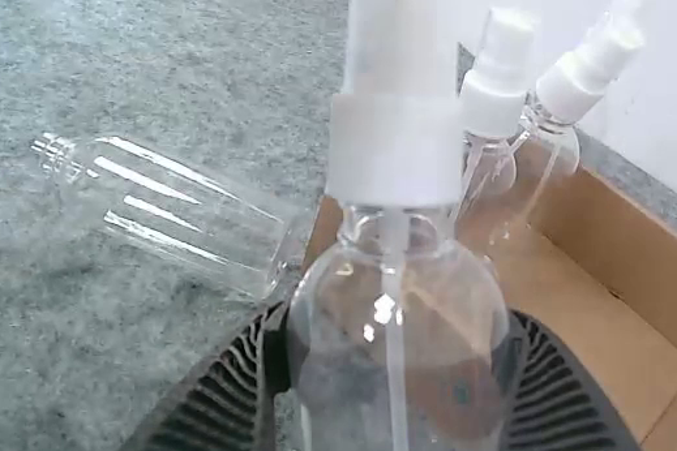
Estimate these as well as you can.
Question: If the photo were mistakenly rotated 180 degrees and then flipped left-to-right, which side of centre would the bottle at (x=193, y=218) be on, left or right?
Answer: Left.

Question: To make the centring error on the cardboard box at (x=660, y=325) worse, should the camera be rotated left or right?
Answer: Left.

